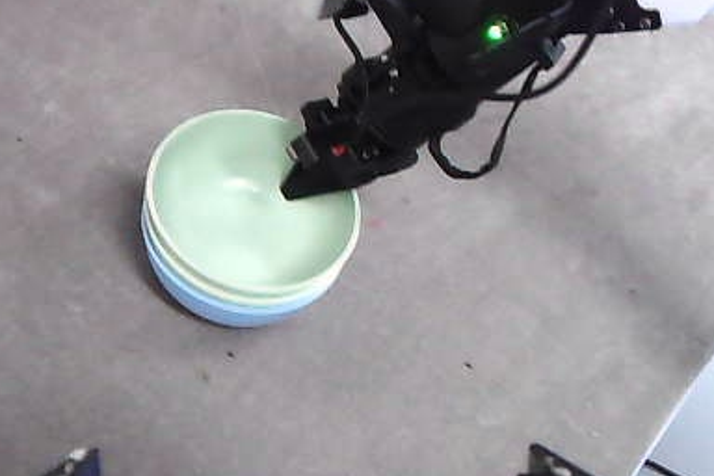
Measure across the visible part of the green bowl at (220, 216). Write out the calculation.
True size ≈ 13.2 cm
Opposite edges: (181, 127), (311, 284)
Apparent size = sqrt((311 - 181)^2 + (284 - 127)^2) = 204 px
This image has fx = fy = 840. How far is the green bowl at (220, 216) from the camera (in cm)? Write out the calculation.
Distance = focal length * true size / apparent size = 840 * 13.2 / 204 = 54.4 cm
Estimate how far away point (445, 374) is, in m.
0.588
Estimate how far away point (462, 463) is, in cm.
55.2
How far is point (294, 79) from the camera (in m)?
0.728
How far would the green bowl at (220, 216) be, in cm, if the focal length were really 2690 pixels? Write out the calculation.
Distance = focal length * true size / apparent size = 2690 * 13.2 / 204 = 174.1 cm
